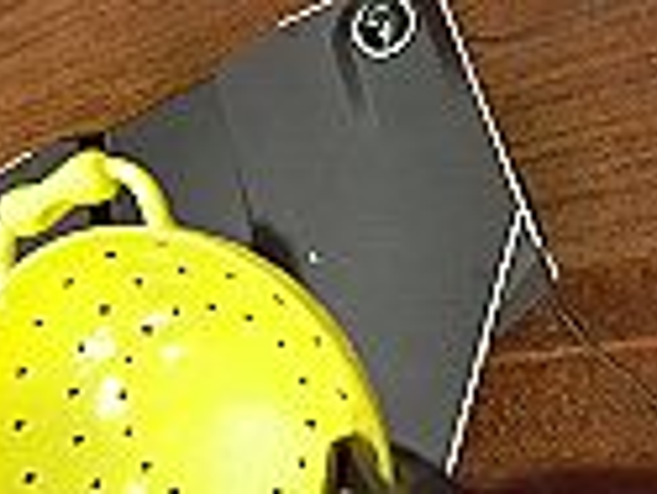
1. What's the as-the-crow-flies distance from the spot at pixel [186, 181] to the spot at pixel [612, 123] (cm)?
47.5
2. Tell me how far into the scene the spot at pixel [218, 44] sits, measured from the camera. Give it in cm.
61.9
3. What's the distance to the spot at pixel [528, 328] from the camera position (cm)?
59.1
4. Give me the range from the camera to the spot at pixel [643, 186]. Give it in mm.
567
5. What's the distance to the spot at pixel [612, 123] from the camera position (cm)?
54.6
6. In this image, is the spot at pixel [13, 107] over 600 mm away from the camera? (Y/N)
Y
